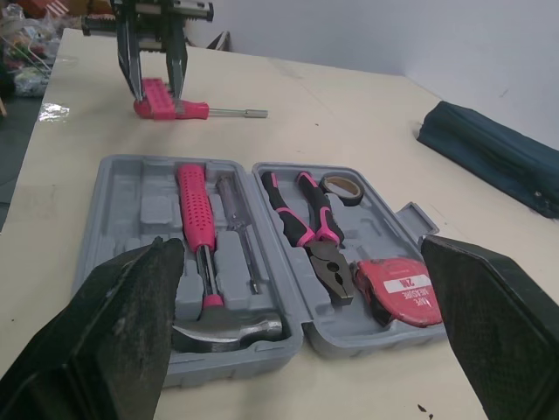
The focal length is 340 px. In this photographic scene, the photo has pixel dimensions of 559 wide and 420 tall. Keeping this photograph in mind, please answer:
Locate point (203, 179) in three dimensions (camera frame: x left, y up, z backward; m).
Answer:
(0.069, 0.028, -0.297)

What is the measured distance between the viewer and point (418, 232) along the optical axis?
0.30 m

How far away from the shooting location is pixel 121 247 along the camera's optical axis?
0.23 meters

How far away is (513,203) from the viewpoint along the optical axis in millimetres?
472

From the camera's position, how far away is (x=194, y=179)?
28.9 cm

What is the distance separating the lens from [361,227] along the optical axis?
1.018 ft

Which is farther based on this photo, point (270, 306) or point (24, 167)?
point (24, 167)

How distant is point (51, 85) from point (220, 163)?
27.6 cm

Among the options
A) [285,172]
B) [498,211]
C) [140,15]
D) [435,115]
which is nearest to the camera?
[140,15]

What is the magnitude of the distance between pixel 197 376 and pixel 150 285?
12.0 centimetres

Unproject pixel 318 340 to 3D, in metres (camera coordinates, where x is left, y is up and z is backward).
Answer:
(-0.021, -0.076, -0.205)

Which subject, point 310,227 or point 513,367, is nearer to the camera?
point 513,367

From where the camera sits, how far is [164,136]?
1.252 feet

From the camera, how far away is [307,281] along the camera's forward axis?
0.23m

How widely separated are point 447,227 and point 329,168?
5.68 inches

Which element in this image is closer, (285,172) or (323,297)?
(323,297)

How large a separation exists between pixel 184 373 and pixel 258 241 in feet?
0.35

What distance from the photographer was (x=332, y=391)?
0.646ft

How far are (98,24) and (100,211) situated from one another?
0.16m

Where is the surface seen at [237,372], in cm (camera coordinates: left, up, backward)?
(2.4, -8.4, -18.1)

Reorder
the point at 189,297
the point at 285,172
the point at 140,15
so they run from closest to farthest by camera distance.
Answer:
the point at 189,297 < the point at 140,15 < the point at 285,172

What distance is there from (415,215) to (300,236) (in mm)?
120

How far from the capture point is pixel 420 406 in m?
0.20
